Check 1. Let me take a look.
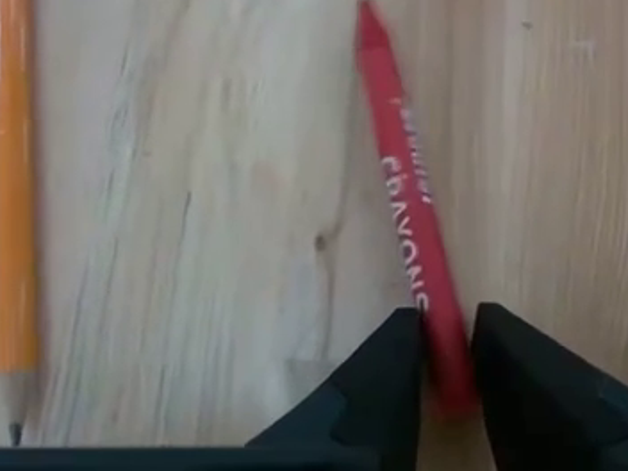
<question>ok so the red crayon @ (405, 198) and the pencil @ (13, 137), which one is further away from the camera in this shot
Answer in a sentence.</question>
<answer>Checking the red crayon @ (405, 198) against the pencil @ (13, 137), the farther from the camera turns out to be the pencil.</answer>
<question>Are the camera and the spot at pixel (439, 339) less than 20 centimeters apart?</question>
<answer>Yes.</answer>
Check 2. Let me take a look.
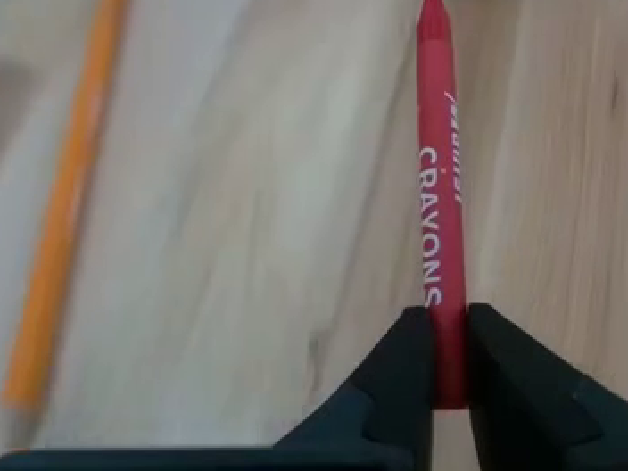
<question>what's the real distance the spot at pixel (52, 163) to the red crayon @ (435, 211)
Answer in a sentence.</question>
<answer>The real-world distance between the spot at pixel (52, 163) and the red crayon @ (435, 211) is approximately 11.0 centimeters.</answer>
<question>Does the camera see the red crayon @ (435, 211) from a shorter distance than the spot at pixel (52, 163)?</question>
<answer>Yes.</answer>
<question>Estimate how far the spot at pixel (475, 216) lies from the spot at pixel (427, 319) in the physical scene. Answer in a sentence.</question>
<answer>A straight line from the spot at pixel (427, 319) to the spot at pixel (475, 216) would be 6.4 centimeters long.</answer>
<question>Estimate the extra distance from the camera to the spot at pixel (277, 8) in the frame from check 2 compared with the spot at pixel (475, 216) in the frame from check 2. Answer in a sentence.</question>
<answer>Subtracting the depth of the spot at pixel (475, 216) in the frame from check 2 from that of the spot at pixel (277, 8) in the frame from check 2 gives 3.5 centimeters.</answer>
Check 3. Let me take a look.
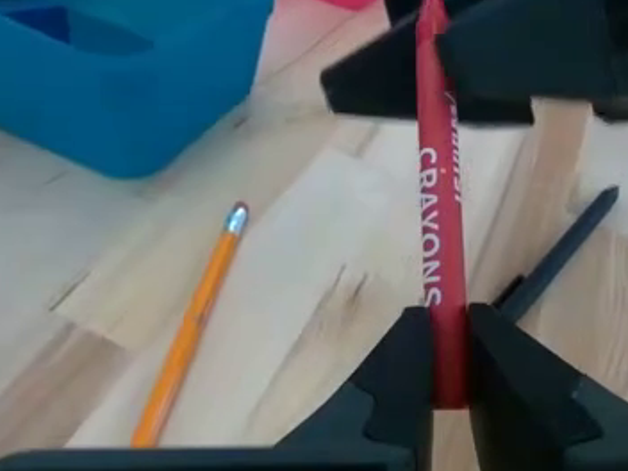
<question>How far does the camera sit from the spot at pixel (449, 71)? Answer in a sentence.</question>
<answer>The range from the camera to the spot at pixel (449, 71) is 10.9 centimeters.</answer>
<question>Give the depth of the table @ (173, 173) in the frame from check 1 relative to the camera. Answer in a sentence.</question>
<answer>The picture puts the table @ (173, 173) in the frame from check 1 at a depth of 11.1 centimeters.</answer>
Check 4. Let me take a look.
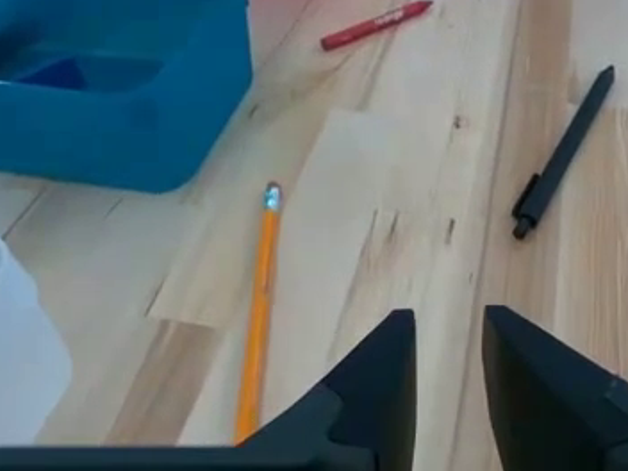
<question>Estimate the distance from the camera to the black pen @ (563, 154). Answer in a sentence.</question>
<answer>The depth at the black pen @ (563, 154) is 27.6 centimeters.</answer>
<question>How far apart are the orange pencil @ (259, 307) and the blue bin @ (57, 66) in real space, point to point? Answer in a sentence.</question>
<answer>The orange pencil @ (259, 307) and the blue bin @ (57, 66) sit about 21.3 centimeters from each other.</answer>
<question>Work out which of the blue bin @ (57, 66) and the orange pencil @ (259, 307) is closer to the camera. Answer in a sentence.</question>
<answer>Of the blue bin @ (57, 66) and the orange pencil @ (259, 307), the one in front from the camera's view is the orange pencil.</answer>
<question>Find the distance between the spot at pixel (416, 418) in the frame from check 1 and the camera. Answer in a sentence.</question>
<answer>The camera sees the spot at pixel (416, 418) in the frame from check 1 at a depth of 8.4 centimeters.</answer>
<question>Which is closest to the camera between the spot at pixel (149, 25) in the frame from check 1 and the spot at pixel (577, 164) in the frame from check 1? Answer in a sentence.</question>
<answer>From the camera's viewpoint, the closer of the spot at pixel (149, 25) in the frame from check 1 and the spot at pixel (577, 164) in the frame from check 1 is the spot at pixel (577, 164) in the frame from check 1.</answer>
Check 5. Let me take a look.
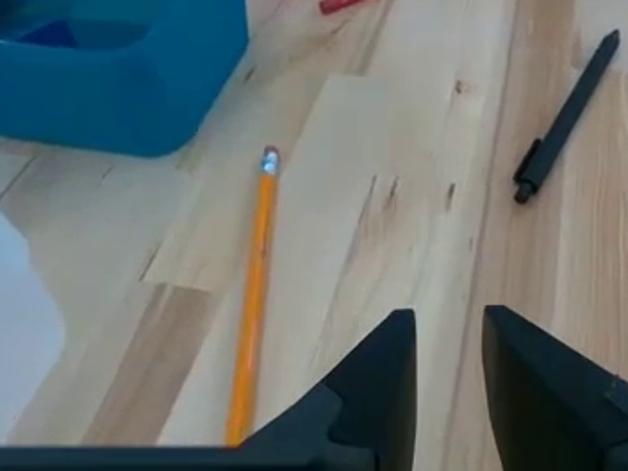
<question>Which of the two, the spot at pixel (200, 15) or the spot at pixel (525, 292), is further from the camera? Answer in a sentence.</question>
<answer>Out of the spot at pixel (200, 15) and the spot at pixel (525, 292), the one further from the camera is the spot at pixel (200, 15).</answer>
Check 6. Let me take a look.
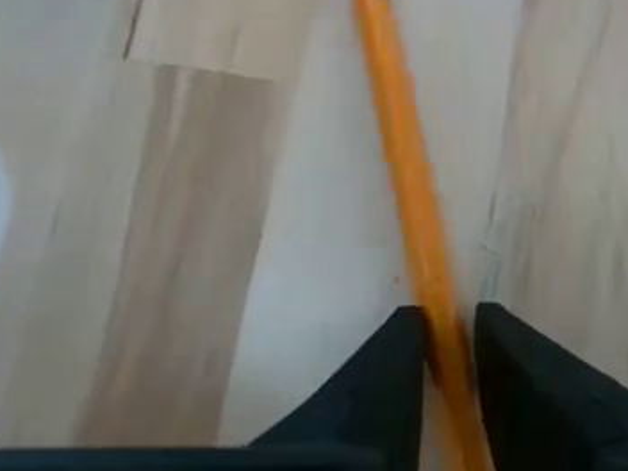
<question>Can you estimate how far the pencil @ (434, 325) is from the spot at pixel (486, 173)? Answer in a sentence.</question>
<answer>The Euclidean distance from the spot at pixel (486, 173) to the pencil @ (434, 325) measures 2.7 centimeters.</answer>
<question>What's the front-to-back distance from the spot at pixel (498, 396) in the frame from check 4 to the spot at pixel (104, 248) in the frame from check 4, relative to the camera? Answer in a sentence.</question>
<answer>The depth offset of the spot at pixel (104, 248) in the frame from check 4 relative to the spot at pixel (498, 396) in the frame from check 4 is 19.6 centimeters.</answer>
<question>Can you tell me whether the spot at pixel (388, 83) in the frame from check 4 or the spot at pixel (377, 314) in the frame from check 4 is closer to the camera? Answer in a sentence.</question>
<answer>Checking the spot at pixel (388, 83) in the frame from check 4 against the spot at pixel (377, 314) in the frame from check 4, the one with less depth is the spot at pixel (377, 314) in the frame from check 4.</answer>
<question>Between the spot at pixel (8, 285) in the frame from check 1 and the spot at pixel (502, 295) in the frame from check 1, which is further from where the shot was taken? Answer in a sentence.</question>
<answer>Of the spot at pixel (502, 295) in the frame from check 1 and the spot at pixel (8, 285) in the frame from check 1, the one sitting further away is the spot at pixel (8, 285) in the frame from check 1.</answer>
